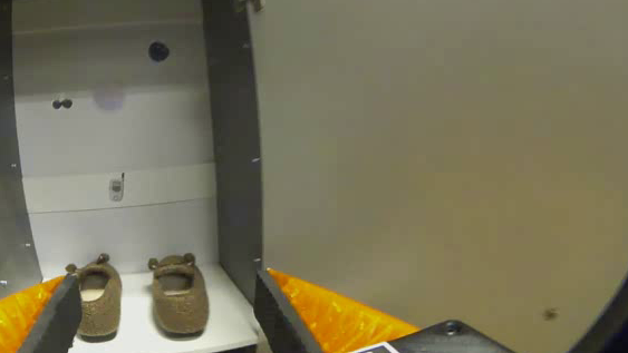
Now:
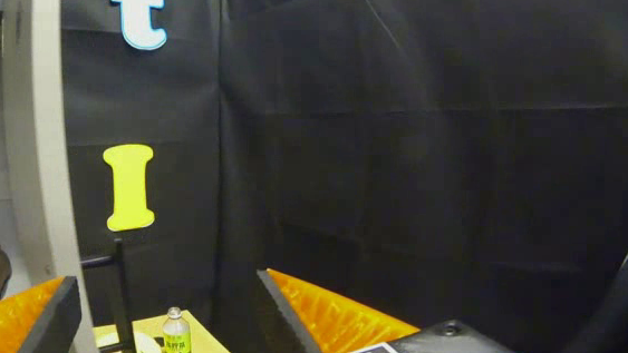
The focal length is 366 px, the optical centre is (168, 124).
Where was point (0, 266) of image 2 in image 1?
[201, 288]
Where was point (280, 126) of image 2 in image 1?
hidden
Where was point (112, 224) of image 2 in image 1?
hidden
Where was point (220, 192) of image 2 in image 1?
hidden
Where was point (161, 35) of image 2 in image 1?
hidden
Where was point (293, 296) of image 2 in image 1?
on the gripper
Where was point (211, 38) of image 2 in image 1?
hidden
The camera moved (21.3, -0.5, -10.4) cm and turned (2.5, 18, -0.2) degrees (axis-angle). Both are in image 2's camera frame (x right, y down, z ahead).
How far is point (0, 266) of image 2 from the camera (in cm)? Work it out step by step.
Match in image 1: (201, 288)
Lens distortion: too large to triangulate
Depth by eye ~ 60.2 cm
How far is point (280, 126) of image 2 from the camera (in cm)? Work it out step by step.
Match in image 1: hidden, so can't triangulate
Depth by eye ~ 110.1 cm
